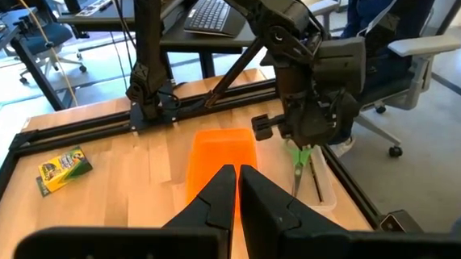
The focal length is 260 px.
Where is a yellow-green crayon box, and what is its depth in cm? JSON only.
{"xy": [62, 169], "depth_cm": 58.8}
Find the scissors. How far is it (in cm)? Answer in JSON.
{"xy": [301, 154], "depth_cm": 54.5}
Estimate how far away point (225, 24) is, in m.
0.91
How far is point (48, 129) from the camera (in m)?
0.72
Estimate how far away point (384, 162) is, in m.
1.47
